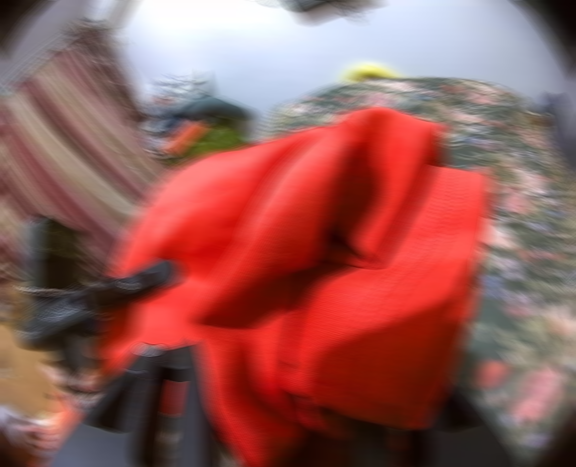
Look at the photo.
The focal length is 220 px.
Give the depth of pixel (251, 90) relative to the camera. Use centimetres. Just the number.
128.1
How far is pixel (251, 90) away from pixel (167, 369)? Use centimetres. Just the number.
162.5
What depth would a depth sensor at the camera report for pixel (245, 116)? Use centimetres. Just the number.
146.5
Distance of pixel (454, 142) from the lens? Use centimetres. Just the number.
23.8
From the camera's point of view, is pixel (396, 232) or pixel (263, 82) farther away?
pixel (263, 82)
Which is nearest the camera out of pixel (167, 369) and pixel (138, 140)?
pixel (167, 369)
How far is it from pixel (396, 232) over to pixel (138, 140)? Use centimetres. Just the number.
187.4
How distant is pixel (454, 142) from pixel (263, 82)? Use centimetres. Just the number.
135.3
